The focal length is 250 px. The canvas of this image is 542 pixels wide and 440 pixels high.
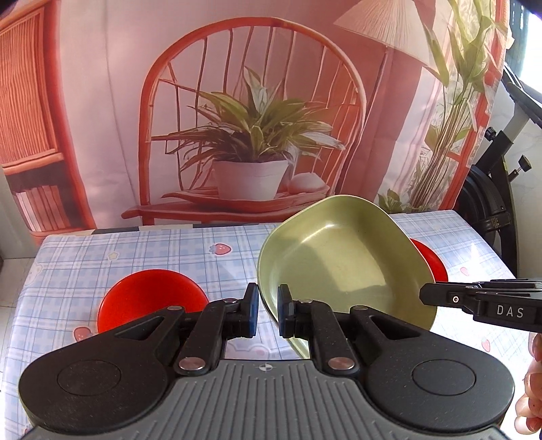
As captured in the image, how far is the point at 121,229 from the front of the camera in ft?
1.217

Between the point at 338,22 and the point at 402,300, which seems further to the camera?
the point at 338,22

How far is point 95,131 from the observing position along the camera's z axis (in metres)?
0.312

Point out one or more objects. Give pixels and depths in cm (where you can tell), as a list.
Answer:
- exercise bike [491, 189]
- checked tablecloth [135, 250]: 32.7 cm
- green plate [338, 264]: 20.0 cm

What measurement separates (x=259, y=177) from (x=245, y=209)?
71 mm

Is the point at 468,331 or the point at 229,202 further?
the point at 229,202

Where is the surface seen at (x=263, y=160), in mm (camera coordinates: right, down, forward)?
(-5, -118, 433)

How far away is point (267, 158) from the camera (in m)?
0.434

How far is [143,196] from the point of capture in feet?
1.395

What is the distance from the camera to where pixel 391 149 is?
49.3 centimetres

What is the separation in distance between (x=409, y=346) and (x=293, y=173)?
17.17 inches

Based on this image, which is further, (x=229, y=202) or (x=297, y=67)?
(x=229, y=202)

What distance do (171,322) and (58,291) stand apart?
299mm

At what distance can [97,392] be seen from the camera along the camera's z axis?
4.1 cm

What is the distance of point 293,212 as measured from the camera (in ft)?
1.753

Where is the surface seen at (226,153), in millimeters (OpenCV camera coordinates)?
(-65, -125, 407)

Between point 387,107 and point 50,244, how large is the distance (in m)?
0.651

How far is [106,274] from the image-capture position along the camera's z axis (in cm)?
28.6
